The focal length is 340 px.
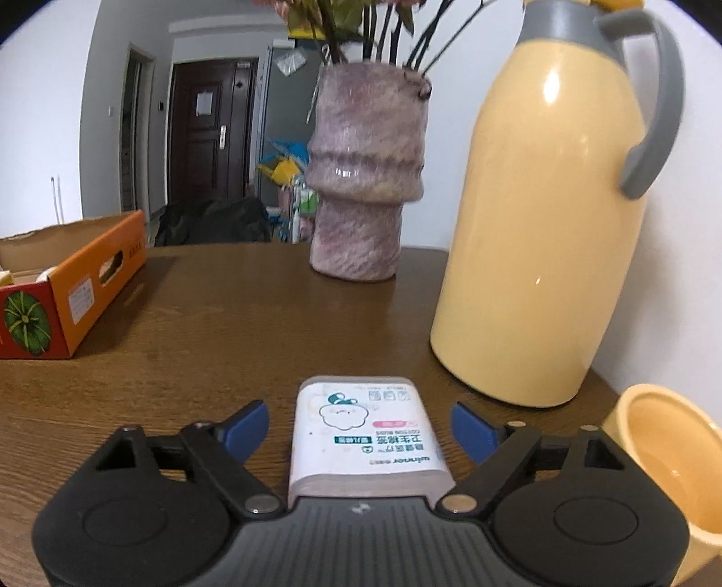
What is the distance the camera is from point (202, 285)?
334 mm

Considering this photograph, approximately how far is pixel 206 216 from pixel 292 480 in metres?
1.440

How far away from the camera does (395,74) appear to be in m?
0.255

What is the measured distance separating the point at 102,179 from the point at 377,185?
3.136 meters

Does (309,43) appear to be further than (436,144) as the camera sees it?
Yes

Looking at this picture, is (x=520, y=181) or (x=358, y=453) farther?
(x=520, y=181)

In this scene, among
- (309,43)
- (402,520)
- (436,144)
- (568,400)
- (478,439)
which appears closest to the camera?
(402,520)

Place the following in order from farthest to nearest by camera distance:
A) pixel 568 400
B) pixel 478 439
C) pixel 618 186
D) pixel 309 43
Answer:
pixel 309 43, pixel 568 400, pixel 618 186, pixel 478 439

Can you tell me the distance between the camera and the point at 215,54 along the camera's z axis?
2.958m

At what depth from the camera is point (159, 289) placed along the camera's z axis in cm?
31.4

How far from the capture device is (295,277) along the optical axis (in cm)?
37.3

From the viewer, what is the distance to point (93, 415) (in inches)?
6.26

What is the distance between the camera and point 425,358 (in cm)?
26.3

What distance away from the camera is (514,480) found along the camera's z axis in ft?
0.221

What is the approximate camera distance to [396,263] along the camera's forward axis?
0.399 m

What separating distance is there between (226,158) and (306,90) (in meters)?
2.057

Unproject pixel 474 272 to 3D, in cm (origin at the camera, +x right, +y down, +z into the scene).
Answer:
(7.5, -3.6, 21.5)

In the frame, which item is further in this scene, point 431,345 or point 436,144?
point 436,144

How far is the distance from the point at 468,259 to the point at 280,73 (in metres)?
2.890

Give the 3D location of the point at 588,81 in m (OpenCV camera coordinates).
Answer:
(0.133, -0.144, 0.124)

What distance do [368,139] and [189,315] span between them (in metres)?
0.236

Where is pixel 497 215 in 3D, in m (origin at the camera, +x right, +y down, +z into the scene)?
(0.083, -0.069, 0.189)

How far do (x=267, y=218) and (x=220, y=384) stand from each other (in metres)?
1.302
